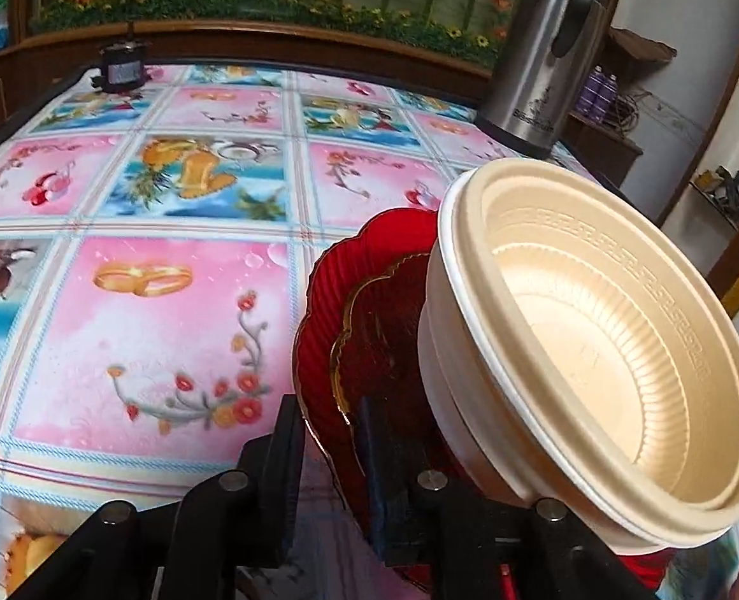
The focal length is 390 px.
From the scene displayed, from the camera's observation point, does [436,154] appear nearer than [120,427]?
No

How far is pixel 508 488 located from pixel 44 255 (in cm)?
24.6

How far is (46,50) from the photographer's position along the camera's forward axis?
71.1cm

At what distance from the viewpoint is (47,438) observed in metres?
0.11

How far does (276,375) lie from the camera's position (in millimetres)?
165

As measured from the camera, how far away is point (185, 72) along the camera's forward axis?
1.380 feet

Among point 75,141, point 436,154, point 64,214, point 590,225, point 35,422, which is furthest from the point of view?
point 436,154

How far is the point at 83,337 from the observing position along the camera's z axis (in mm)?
145

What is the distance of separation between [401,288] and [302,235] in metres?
0.10

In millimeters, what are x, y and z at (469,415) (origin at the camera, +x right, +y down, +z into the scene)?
(24, 27, 89)

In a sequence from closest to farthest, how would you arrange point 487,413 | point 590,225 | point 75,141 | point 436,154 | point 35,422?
point 487,413, point 35,422, point 590,225, point 75,141, point 436,154

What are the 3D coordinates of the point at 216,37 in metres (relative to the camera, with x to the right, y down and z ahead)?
(-0.427, -0.780, 0.903)

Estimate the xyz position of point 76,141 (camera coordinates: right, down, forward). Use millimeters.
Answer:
(-258, -145, 257)

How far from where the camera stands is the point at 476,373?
8.5 centimetres

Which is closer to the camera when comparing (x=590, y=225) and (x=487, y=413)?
(x=487, y=413)

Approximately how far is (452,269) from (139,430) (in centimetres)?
12.9

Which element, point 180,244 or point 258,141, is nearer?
point 180,244

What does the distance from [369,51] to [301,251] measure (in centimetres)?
111.7

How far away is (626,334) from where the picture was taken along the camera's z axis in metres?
0.16

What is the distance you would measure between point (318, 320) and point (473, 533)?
0.09 m

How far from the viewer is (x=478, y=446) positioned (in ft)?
0.29

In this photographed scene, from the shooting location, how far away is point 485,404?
8.4cm

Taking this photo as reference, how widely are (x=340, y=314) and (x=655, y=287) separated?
0.493 ft
